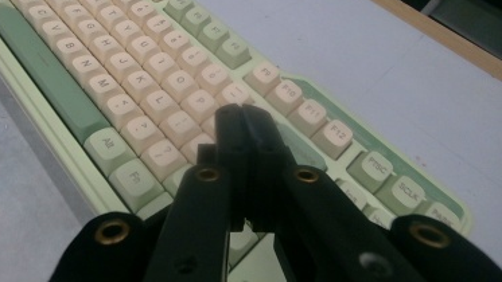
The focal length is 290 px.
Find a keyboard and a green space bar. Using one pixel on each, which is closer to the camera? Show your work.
Keyboard: at (123, 63), depth ≈ 17.8 cm
Green space bar: at (85, 120), depth ≈ 15.2 cm
Compare the depths: 15.2 < 17.8
Answer: green space bar
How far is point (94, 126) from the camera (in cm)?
15.2
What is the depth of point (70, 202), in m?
0.155
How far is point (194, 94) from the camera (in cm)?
17.2
